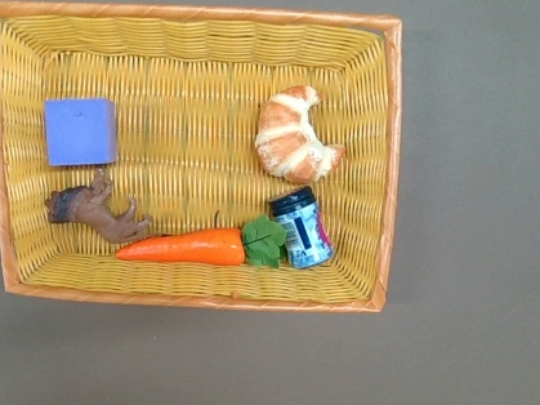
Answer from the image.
**Question:** Would it be wrong to deny that the purple cube near <81, 127> is to the right of the croissant near <293, 154>, from the camera's perspective?
**Answer:** no

**Question:** Suppose the robot is aiming for the purple cube near <81, 127> but is positioned above the croissant near <293, 154> by mistake. To fix this, should it move left or right?
**Answer:** left

**Question:** If the arm's fingers were set just wide enough for the basket near <187, 75>, would they be too narrow for the purple cube near <81, 127>?
**Answer:** no

**Question:** Would it be wrong to call the basket near <187, 75> the larger one compared with the purple cube near <81, 127>?
**Answer:** no

**Question:** Is there more horizontal room between the basket near <187, 75> and the right edge of the photo than between it and the left edge?
**Answer:** yes

